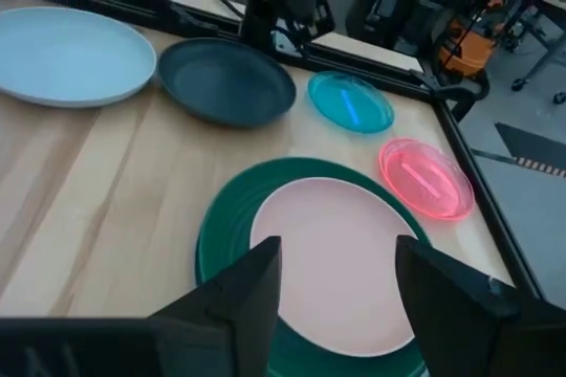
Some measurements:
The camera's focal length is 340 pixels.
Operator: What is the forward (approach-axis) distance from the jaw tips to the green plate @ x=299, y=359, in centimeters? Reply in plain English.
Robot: The fingertips would come level with the green plate @ x=299, y=359 after a forward move of 11.0 centimeters.
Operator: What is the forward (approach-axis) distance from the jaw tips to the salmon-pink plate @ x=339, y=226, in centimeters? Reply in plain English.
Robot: The fingertips would come level with the salmon-pink plate @ x=339, y=226 after a forward move of 25.0 centimeters.
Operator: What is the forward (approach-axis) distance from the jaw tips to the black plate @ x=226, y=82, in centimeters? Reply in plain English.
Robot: The fingertips would come level with the black plate @ x=226, y=82 after a forward move of 42.5 centimeters.
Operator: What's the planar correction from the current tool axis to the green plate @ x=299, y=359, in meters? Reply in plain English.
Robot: The in-plane displacement from the gripper axis to the green plate @ x=299, y=359 amounts to 0.016 meters left and 0.165 meters down.
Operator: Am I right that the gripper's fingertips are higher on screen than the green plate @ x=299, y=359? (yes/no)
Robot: Yes.
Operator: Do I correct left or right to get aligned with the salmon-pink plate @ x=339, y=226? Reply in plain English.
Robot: Horizontally, the salmon-pink plate @ x=339, y=226 is offset from the gripper to the right.
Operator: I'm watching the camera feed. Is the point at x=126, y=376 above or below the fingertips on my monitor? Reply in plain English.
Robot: In the image, the point at x=126, y=376 is below the fingertips.
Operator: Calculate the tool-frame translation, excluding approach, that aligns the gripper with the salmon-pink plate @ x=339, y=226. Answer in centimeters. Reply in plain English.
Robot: The sideways and vertical offset from the gripper's axis to the salmon-pink plate @ x=339, y=226 is 2.7 centimeters right and 11.6 centimeters down.
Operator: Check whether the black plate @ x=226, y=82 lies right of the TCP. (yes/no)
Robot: no
